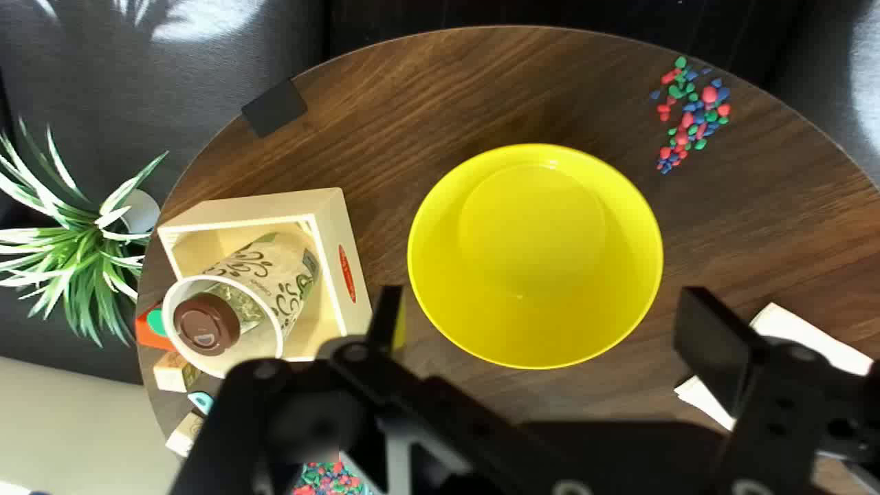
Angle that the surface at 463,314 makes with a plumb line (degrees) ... 19
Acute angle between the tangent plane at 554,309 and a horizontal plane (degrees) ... 66
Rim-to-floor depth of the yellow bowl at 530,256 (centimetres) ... 6.1
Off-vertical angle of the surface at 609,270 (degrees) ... 25
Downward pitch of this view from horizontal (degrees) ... 63
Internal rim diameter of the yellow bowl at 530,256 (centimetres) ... 16.6
